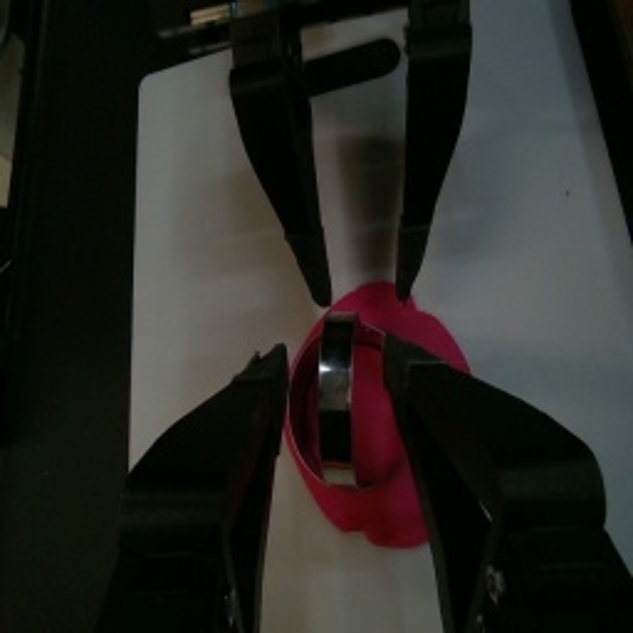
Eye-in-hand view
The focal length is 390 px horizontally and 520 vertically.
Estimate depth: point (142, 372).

0.23 m.

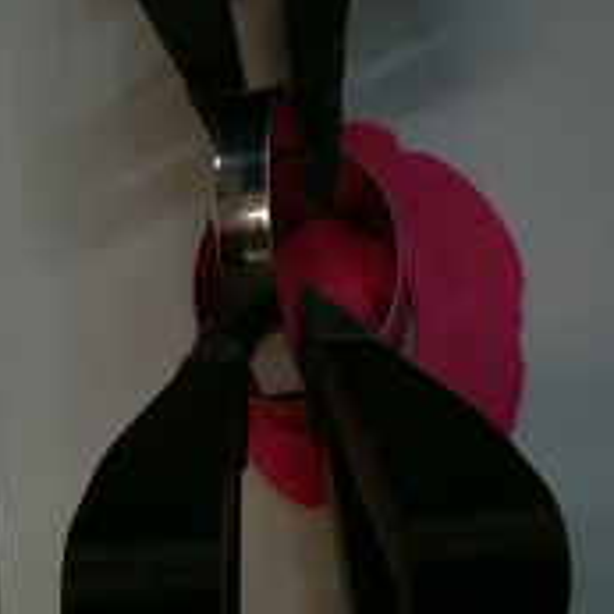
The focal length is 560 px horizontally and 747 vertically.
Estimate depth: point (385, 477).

0.08 m.

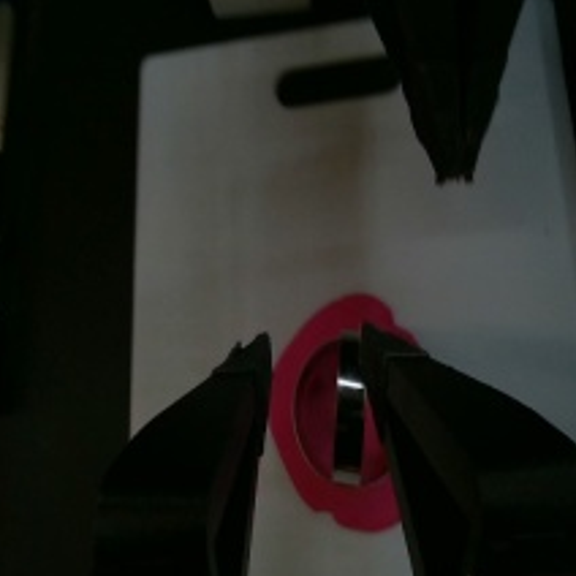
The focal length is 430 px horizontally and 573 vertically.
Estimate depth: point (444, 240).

0.25 m.

